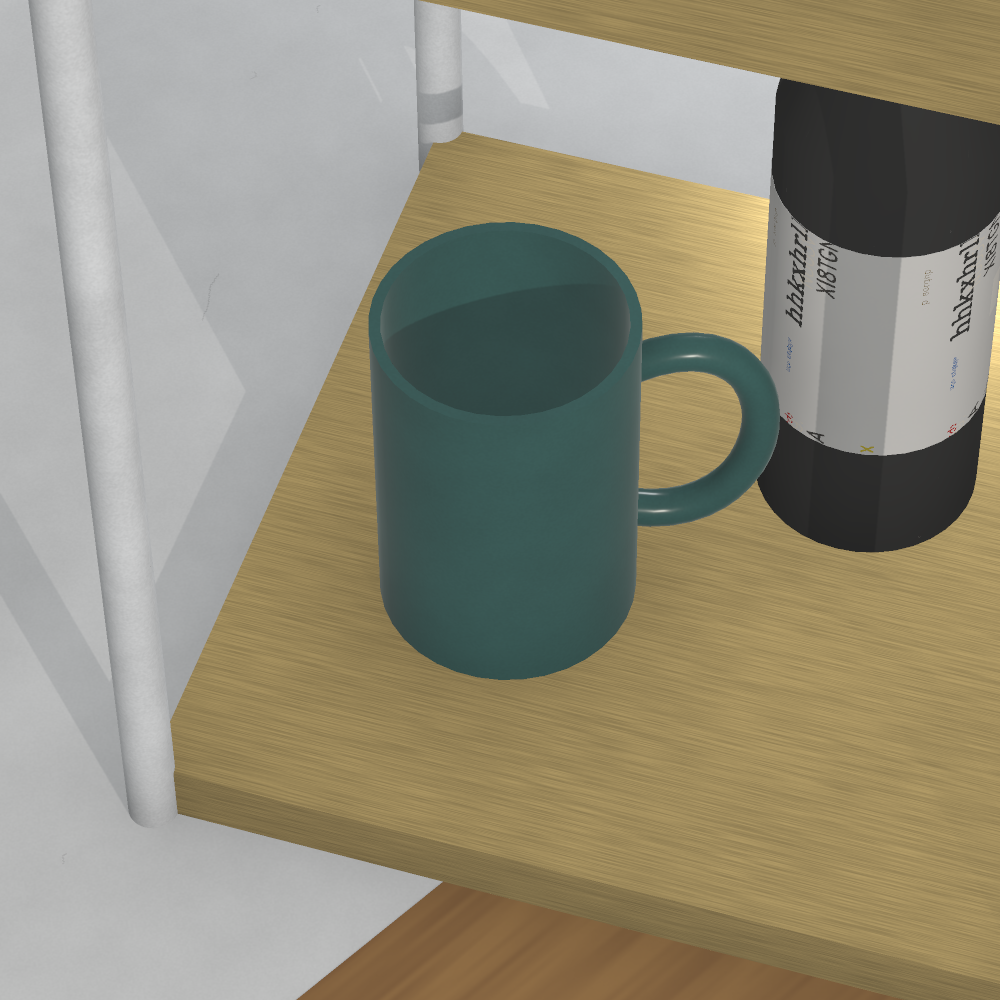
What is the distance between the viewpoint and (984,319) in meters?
1.12

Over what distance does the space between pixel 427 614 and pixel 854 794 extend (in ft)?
0.39

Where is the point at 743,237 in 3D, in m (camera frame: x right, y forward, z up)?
(0.069, 1.244, 0.074)

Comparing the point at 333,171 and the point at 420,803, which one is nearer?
the point at 420,803

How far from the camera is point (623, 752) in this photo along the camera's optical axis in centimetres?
112.8

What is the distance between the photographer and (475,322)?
3.714 feet

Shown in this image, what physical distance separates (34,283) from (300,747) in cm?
19.8

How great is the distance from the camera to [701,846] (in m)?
1.11

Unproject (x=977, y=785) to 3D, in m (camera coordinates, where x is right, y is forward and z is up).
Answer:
(0.122, 1.120, -0.073)

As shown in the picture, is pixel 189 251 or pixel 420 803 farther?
pixel 189 251

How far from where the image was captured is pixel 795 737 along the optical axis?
1131 mm

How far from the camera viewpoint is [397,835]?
3.656 feet

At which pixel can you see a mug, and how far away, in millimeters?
[536, 491], 1086 millimeters

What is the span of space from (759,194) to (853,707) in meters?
0.20

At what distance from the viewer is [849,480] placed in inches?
45.22

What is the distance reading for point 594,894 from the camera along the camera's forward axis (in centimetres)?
110.7

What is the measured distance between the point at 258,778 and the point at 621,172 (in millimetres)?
236
